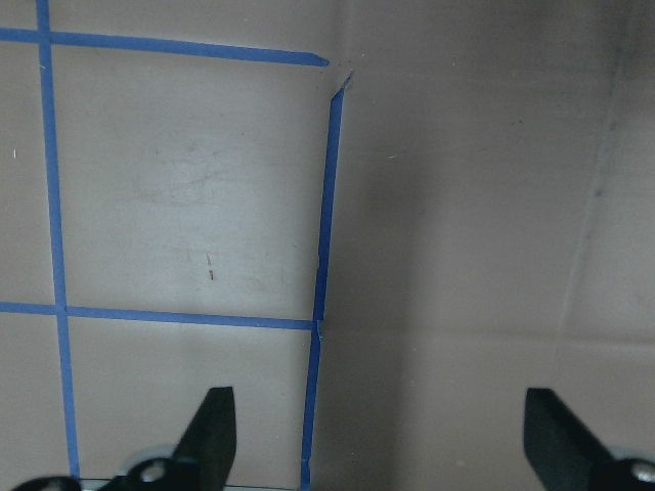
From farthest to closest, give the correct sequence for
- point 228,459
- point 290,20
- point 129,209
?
1. point 129,209
2. point 290,20
3. point 228,459

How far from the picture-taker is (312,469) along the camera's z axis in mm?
496

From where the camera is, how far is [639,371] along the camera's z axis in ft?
1.579

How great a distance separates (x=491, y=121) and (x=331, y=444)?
1.154ft

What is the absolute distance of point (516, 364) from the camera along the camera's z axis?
474 mm

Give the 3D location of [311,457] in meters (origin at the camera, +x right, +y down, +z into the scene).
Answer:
(-0.019, 0.219, 0.493)

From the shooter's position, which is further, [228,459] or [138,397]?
[138,397]

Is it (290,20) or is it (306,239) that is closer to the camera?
(290,20)

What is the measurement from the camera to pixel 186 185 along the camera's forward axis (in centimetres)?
41.8

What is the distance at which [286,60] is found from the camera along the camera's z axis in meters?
0.395

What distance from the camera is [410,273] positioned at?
0.446 metres

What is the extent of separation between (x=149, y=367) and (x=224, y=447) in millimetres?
360

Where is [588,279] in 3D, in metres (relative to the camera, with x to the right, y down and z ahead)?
(0.248, 0.031, 0.454)

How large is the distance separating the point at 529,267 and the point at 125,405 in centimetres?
41.5

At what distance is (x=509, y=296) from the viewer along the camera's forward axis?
0.455m

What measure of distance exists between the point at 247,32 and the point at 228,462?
34.6 centimetres

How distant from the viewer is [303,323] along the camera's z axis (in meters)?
0.454

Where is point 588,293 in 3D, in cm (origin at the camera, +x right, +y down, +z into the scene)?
(24.9, 4.4, 45.7)

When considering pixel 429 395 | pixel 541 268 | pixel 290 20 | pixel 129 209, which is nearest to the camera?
pixel 290 20

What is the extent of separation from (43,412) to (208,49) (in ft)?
1.255

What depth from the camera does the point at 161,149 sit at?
409 millimetres

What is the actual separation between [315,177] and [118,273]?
0.202 meters

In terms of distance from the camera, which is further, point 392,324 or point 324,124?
point 392,324
